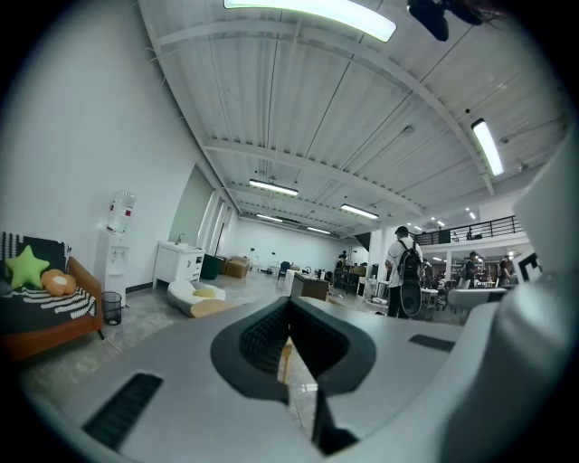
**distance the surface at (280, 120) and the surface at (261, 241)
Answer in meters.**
They're about 4.23 m apart.

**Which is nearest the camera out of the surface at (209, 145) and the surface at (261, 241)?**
The surface at (209, 145) is nearer the lens.

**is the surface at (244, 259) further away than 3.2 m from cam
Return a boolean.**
True

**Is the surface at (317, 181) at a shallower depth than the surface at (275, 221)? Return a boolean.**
True

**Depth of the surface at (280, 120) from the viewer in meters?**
Approximately 1.66 m.

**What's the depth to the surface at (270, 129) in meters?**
1.86 m from the camera.

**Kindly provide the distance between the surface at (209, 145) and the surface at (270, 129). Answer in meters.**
Roughly 1.23 m.

